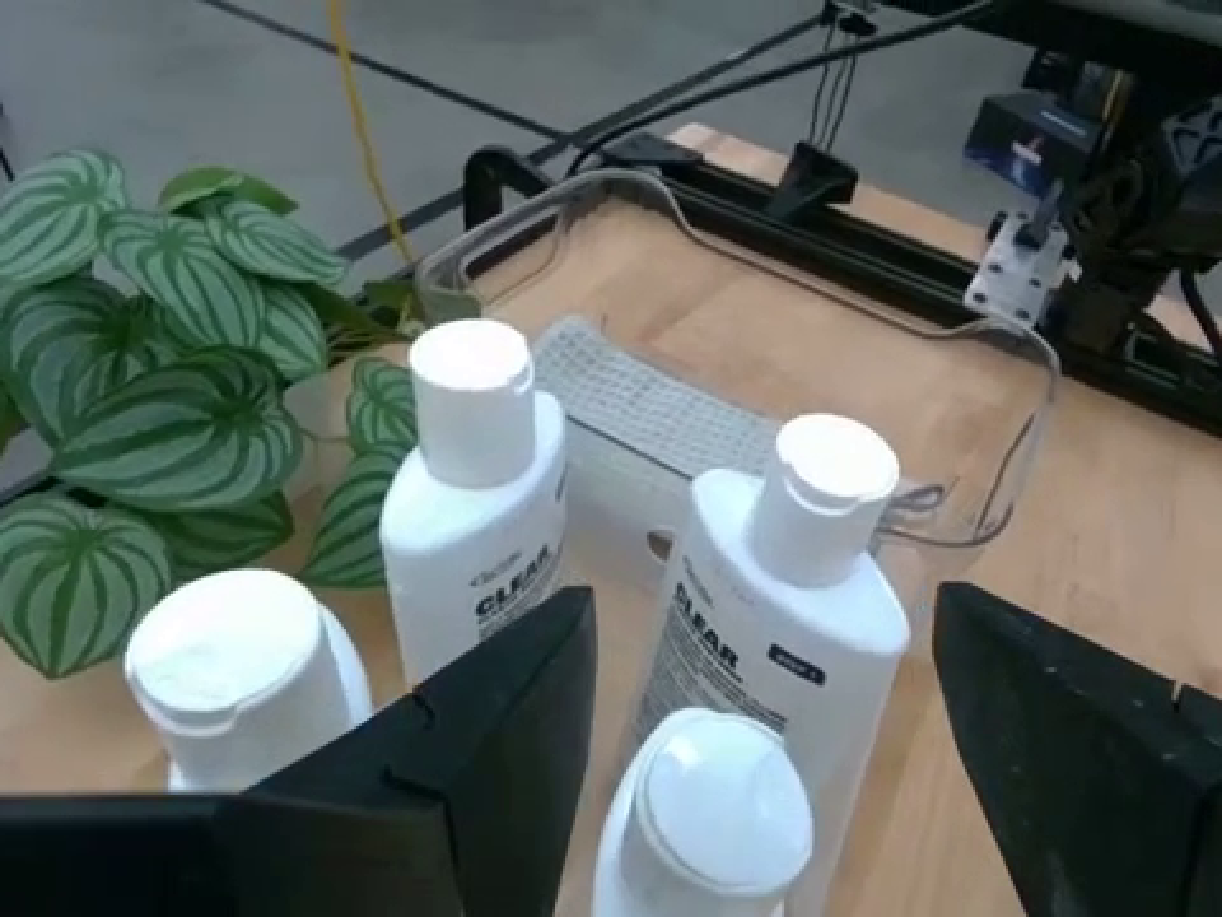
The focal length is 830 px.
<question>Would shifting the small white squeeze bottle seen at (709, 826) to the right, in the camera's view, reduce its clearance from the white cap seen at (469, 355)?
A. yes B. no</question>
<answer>B. no</answer>
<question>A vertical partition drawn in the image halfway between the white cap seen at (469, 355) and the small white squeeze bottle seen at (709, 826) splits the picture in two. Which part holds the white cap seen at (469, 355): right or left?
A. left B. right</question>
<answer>A. left</answer>
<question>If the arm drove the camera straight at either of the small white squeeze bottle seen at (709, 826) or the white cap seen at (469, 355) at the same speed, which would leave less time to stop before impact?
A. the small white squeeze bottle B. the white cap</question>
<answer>A. the small white squeeze bottle</answer>
